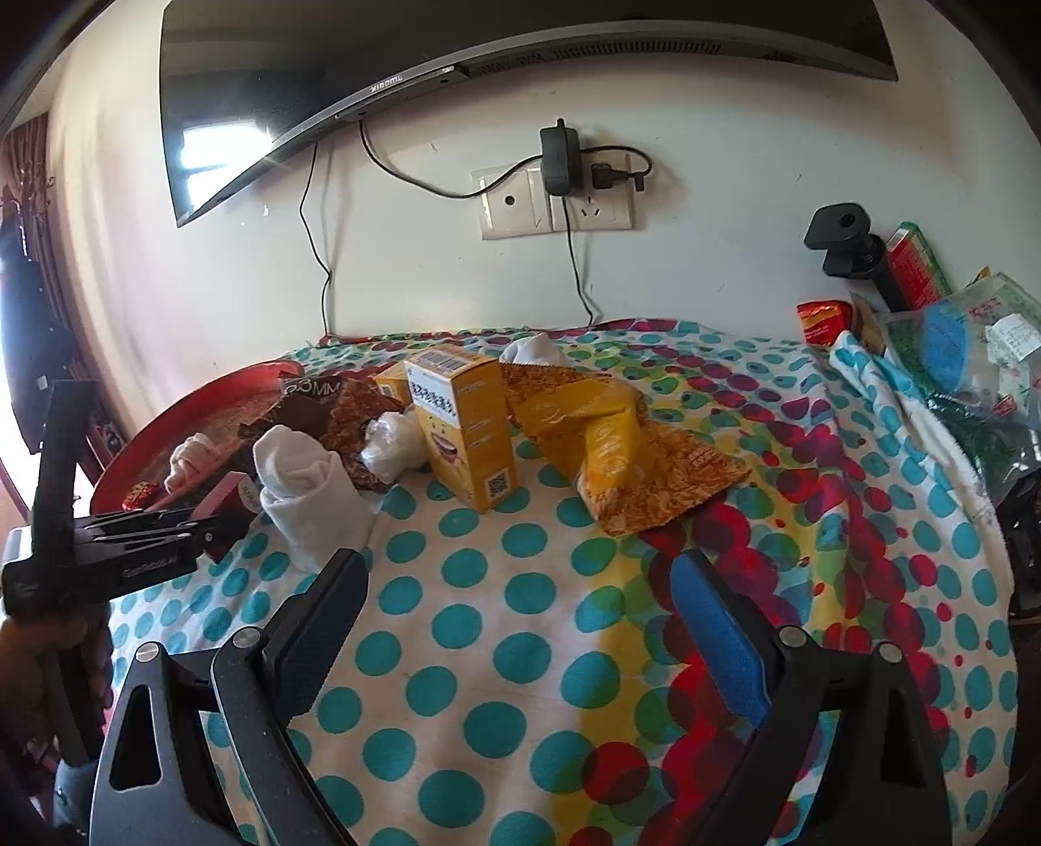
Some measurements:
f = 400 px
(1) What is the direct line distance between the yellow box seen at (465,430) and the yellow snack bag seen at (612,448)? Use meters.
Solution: Around 0.07 m, point to point.
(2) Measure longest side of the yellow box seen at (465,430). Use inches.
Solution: Around 4 in, longest side.
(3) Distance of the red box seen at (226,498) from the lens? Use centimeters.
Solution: Looks like 20 cm.
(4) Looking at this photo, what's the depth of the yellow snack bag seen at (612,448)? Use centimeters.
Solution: The yellow snack bag seen at (612,448) sits about 18 cm away.
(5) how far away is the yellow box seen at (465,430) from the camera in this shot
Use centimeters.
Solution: It's 20 cm away.
